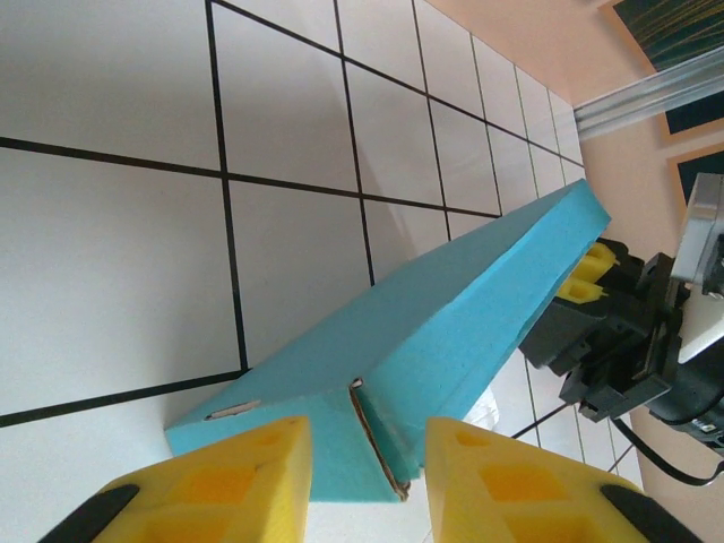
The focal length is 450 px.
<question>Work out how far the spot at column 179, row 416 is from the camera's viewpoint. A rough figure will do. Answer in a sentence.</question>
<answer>The z-distance from the camera to the spot at column 179, row 416 is 19cm.</answer>
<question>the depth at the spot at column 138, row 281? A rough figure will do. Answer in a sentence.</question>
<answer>From the lens, the spot at column 138, row 281 is about 19cm away.</answer>
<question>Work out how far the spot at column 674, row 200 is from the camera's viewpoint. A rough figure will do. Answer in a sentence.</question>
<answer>The camera's distance to the spot at column 674, row 200 comes out to 62cm.</answer>
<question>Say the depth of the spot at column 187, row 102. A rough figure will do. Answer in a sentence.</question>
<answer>By my estimate, the spot at column 187, row 102 is 22cm from the camera.</answer>
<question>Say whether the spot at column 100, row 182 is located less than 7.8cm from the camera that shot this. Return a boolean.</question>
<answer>False</answer>
